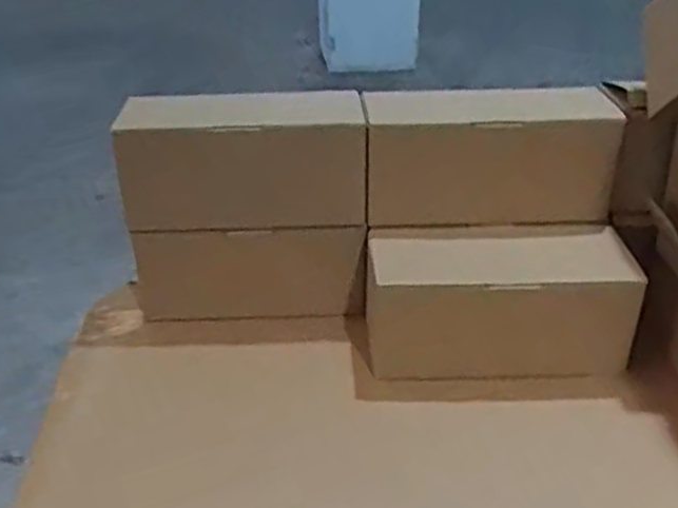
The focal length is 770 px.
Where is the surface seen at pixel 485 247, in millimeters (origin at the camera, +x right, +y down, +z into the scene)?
(126, -6, 670)

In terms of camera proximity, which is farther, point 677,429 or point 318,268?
point 318,268

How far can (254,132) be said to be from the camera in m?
0.657

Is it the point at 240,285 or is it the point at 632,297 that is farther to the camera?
the point at 240,285

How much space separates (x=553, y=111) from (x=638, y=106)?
0.070m

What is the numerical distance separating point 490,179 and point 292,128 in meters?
0.182

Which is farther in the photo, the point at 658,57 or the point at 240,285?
the point at 240,285

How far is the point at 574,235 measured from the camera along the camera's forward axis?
27.06 inches

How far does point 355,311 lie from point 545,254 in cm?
19.0

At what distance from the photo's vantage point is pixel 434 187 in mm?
692

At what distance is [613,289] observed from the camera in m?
0.626

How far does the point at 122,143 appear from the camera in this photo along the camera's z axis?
0.673 m

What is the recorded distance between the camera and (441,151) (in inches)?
26.56

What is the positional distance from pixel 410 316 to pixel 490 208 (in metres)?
0.143

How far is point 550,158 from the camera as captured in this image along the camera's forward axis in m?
0.684

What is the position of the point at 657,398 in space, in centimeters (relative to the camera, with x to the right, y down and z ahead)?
(26.7, 12.2, 66.2)

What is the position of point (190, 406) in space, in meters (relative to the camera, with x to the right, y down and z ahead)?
(-0.131, 0.135, 0.678)

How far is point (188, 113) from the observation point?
0.689 metres

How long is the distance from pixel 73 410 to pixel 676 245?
0.534 meters

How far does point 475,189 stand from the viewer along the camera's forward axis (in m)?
0.696

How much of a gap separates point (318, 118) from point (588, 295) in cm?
26.4
